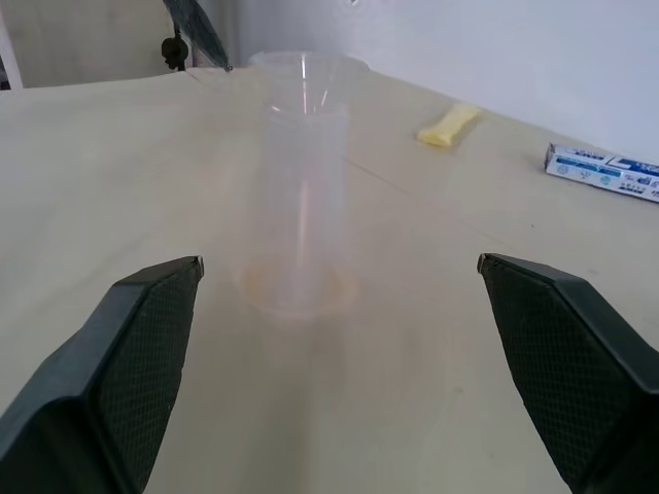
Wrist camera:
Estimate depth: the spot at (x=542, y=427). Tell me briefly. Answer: It's roughly 3 inches from the lens.
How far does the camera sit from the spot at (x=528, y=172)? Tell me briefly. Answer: Depth: 21 inches.
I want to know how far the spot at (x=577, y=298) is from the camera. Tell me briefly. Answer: Roughly 3 inches from the viewpoint.
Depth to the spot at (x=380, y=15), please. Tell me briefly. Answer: 34 inches, roughly.
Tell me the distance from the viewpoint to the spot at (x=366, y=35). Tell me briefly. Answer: It's 35 inches away.
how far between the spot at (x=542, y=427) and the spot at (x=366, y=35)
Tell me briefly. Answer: 38 inches
